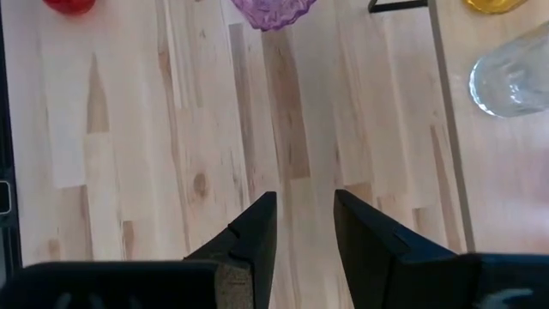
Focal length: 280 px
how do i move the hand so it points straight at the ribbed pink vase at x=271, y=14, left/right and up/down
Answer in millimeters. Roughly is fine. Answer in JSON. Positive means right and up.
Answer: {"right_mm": -17, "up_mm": 82}
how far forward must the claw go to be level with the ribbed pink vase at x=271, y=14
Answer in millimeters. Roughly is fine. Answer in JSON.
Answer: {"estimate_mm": 135}
